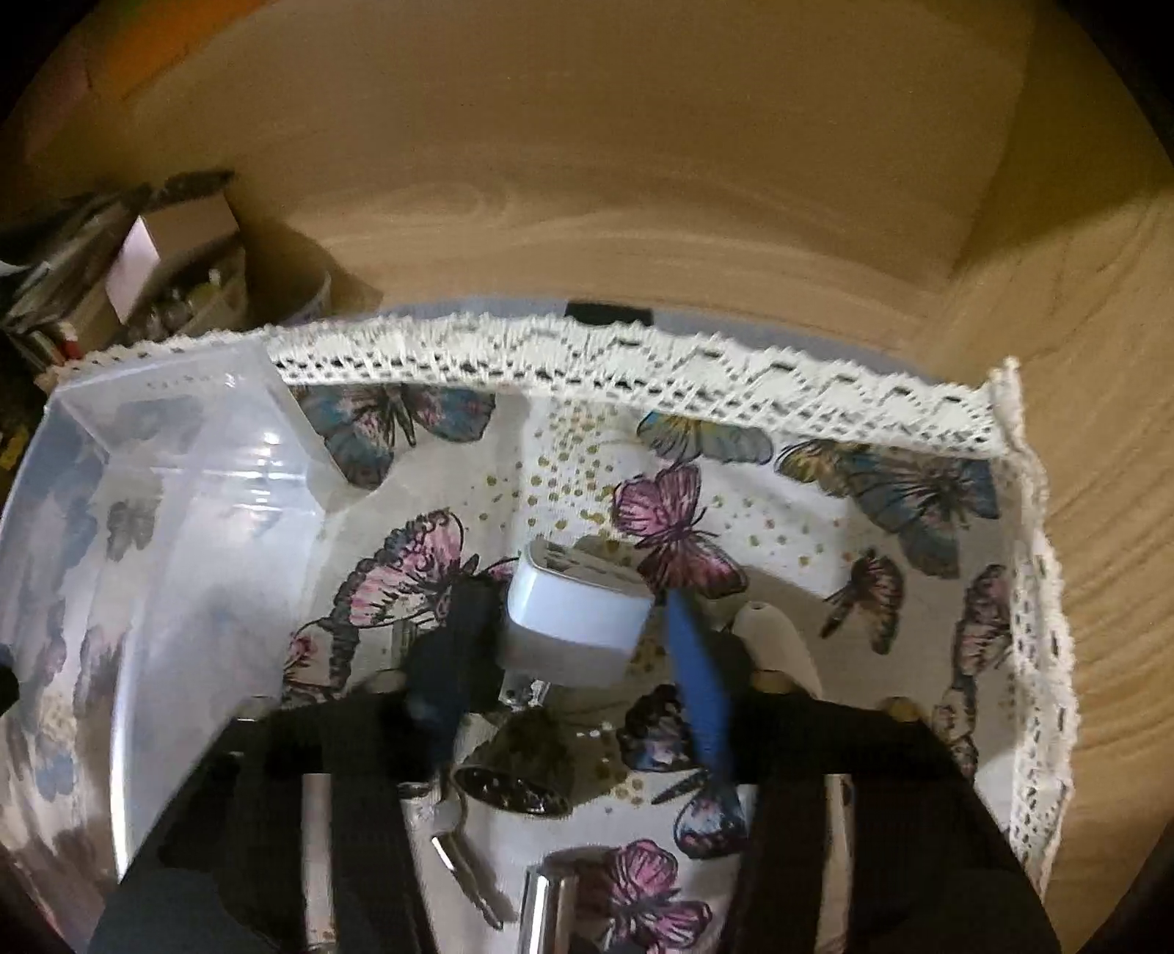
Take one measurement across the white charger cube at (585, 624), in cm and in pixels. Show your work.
Real size ≈ 3.5 cm
Edges: (507, 597), (637, 643)
Size in pixels = √((637 - 507)² + (643 - 597)²) = 138 px
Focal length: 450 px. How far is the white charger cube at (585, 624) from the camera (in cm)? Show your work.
Depth = focal length · real size / size in pixels = 450 · 3.5 / 138 = 11.4 cm
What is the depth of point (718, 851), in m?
0.100
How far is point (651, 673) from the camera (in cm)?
13.1
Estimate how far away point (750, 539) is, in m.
0.152
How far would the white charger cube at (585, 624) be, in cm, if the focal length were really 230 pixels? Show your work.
Depth = focal length · real size / size in pixels = 230 · 3.5 / 138 = 5.8 cm
